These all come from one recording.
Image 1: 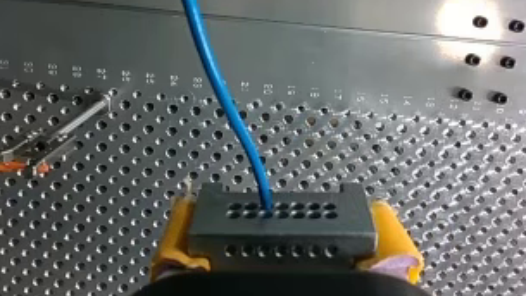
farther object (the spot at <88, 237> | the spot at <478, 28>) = the spot at <88, 237>
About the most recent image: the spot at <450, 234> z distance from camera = 19.0 inches
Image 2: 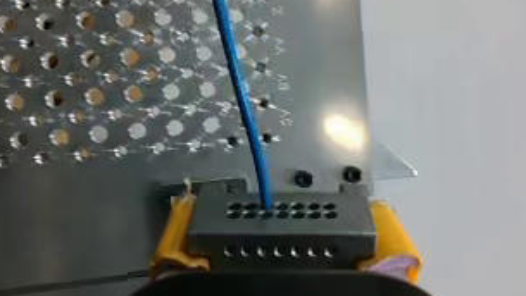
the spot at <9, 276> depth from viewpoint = 11.0 inches
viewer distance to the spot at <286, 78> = 11.6 inches
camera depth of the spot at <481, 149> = 13.2 inches
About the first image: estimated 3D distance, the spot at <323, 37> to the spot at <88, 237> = 11.1 inches
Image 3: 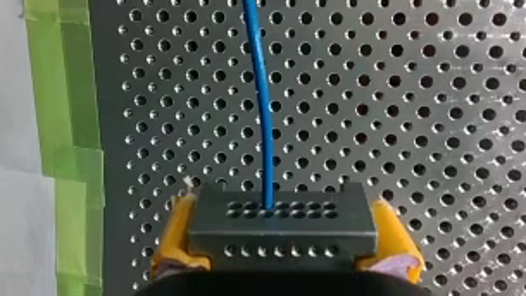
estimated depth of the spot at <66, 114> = 15.6 inches
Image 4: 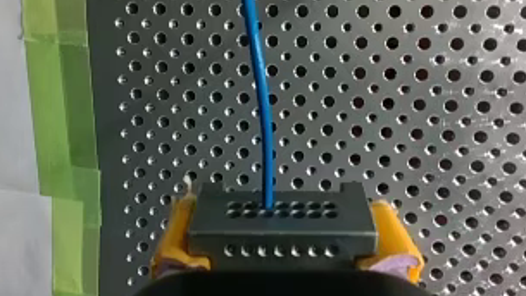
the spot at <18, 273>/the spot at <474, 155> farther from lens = the spot at <18, 273>
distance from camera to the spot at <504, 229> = 14.0 inches
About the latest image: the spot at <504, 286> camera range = 14.3 inches
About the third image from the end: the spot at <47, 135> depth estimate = 10.9 inches
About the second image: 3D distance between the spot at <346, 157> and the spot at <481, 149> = 3.9 inches
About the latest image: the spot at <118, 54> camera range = 14.9 inches
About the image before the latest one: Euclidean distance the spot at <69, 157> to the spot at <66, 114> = 1.3 inches
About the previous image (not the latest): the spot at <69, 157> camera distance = 15.9 inches
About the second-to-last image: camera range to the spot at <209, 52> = 14.2 inches
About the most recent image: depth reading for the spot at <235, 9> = 13.9 inches
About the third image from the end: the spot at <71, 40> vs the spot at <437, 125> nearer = the spot at <71, 40>
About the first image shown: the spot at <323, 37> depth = 16.7 inches
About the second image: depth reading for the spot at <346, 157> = 11.9 inches
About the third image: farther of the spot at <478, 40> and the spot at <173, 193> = the spot at <173, 193>
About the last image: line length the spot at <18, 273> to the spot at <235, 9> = 11.3 inches
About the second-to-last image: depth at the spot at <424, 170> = 14.0 inches
